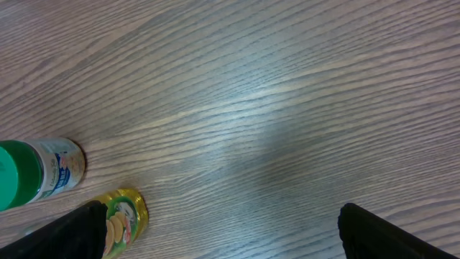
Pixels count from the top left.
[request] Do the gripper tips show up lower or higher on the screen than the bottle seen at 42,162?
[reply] Lower.
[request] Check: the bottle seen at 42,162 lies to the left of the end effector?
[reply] Yep.
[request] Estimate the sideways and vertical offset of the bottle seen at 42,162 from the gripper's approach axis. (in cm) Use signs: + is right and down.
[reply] (-18.6, 5.5)
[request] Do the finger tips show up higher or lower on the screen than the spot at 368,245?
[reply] Higher.
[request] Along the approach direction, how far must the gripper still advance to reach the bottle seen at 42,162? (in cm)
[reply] 12.2
